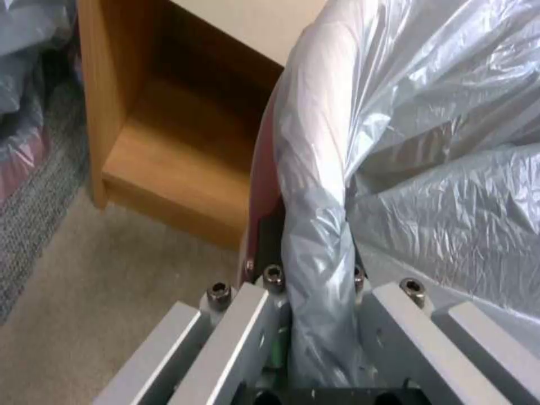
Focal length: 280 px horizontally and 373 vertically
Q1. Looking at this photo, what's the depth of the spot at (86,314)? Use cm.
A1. 35

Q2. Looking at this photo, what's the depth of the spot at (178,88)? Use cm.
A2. 50

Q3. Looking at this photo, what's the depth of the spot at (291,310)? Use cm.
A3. 9

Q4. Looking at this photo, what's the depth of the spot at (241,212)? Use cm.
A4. 44

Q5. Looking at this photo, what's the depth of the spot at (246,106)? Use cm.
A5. 56

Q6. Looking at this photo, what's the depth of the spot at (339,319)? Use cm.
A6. 9

